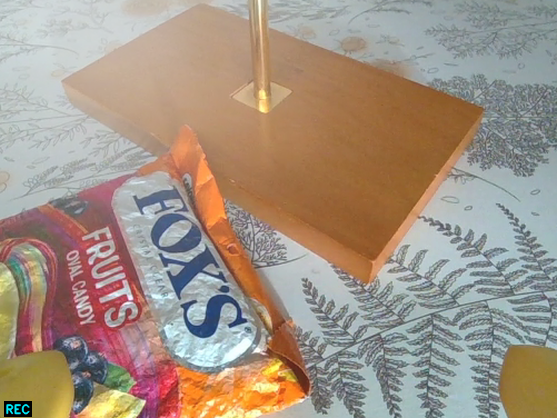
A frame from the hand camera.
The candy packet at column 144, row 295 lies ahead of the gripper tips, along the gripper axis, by 2.1 inches.
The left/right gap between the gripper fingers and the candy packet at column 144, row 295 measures 1.9 inches to the left.
